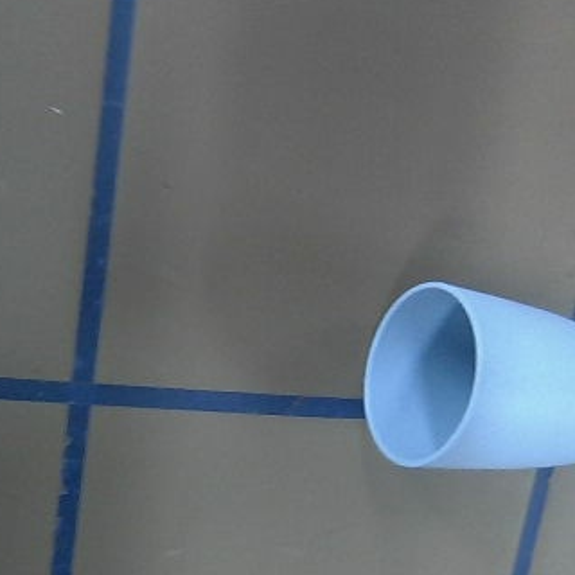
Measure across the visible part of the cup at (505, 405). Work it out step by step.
Physical size ≈ 6.9 cm
Opposite edges: (503, 468), (510, 301)
Apparent size = sqrt((510 - 503)^2 + (468 - 301)^2) = 167 px
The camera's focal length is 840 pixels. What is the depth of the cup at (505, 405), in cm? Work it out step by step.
Distance = focal length * physical size / apparent size = 840 * 6.9 / 167 = 34.7 cm
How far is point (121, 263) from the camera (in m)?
0.36
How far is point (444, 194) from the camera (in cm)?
38.0
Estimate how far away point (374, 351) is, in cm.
38.1
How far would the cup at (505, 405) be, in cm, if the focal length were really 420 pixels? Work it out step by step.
Distance = focal length * physical size / apparent size = 420 * 6.9 / 167 = 17.4 cm
